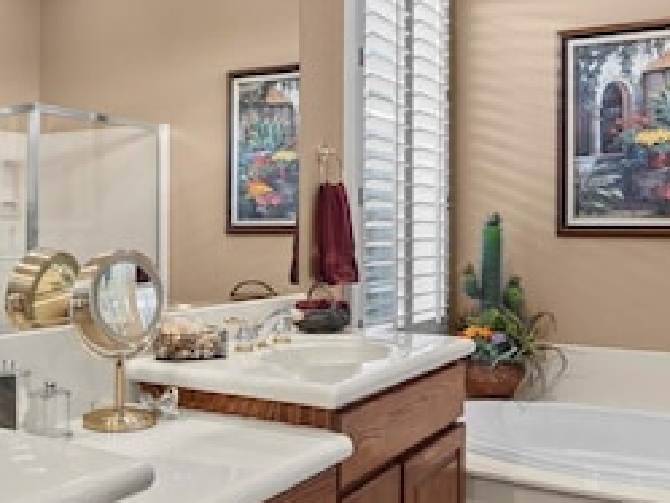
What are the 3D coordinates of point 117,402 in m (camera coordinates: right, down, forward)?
(-0.43, 0.30, 1.61)

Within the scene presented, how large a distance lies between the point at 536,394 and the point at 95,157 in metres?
2.46

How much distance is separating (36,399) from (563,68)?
2776mm

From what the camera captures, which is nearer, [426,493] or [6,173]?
[6,173]

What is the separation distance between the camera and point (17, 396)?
140 centimetres

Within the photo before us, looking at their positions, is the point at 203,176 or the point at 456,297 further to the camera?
the point at 456,297

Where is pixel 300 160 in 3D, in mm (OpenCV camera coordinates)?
(-116, -279, 2513)

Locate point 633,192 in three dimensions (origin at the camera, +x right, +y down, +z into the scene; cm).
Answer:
(116, -24, 348)

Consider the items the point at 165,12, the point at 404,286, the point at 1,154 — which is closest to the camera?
the point at 1,154

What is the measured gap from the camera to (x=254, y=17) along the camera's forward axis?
2350 mm

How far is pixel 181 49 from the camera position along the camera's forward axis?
2037mm

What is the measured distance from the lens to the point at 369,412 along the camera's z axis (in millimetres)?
1752

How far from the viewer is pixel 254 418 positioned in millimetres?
1704

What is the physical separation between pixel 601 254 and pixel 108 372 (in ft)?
7.80

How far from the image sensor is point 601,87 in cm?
351

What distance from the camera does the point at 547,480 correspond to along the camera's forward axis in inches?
101

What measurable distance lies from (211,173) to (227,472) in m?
1.01

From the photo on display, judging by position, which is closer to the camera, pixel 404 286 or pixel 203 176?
pixel 203 176

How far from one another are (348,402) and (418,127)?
1.90m

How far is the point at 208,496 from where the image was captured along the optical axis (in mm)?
1193

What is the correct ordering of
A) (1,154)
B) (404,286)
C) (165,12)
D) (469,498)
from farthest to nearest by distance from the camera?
(404,286) > (469,498) > (165,12) > (1,154)

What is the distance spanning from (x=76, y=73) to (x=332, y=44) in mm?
1234

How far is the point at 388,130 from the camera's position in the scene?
10.2 feet
